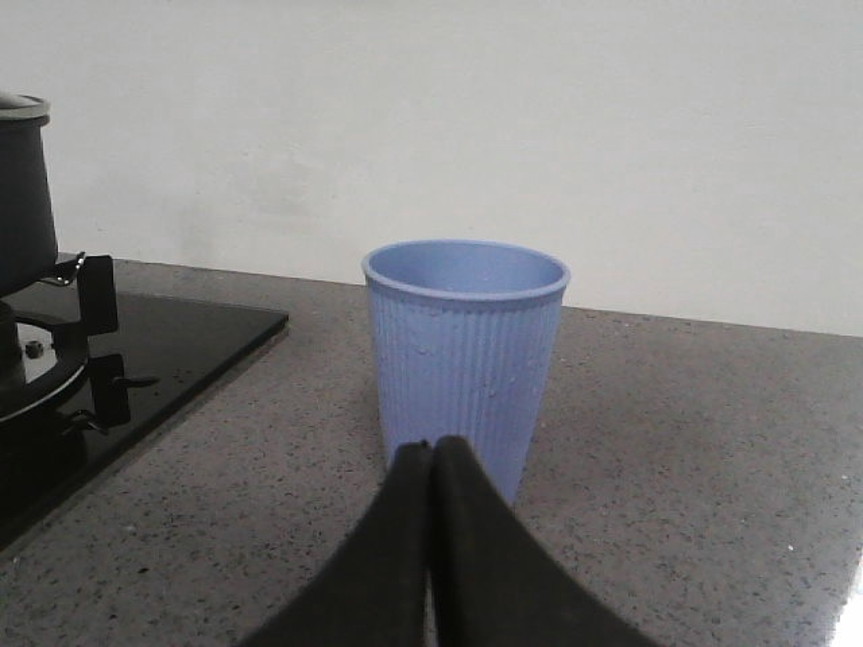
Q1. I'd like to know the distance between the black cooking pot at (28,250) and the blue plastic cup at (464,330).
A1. Approximately 0.253 m.

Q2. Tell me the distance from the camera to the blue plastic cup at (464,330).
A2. Approximately 0.231 m.

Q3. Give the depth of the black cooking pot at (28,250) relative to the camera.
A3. Approximately 0.346 m.

